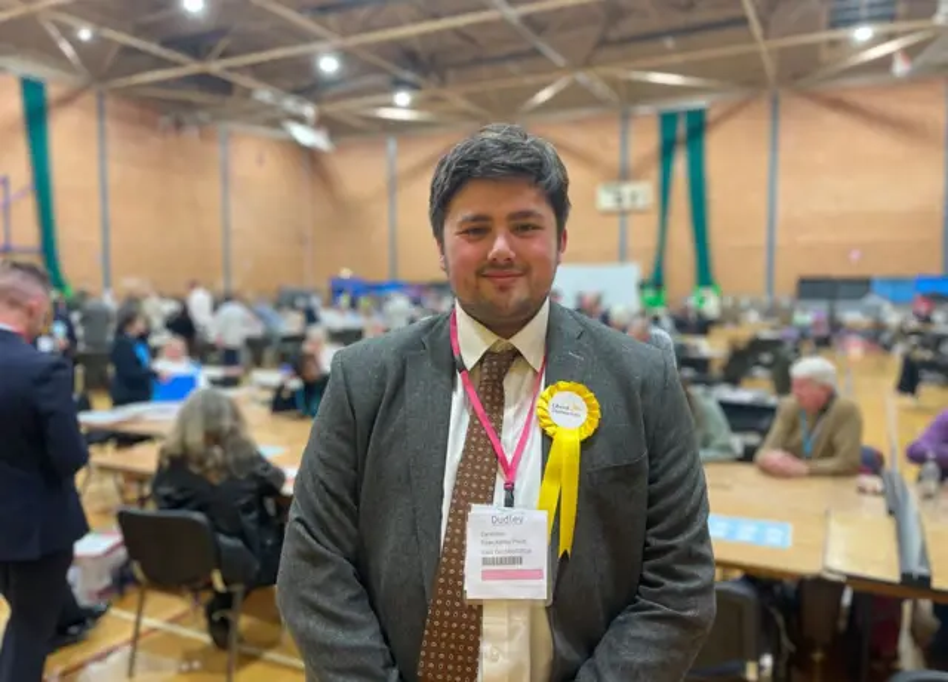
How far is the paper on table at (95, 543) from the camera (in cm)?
338.9
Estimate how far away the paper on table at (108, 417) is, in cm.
430.1
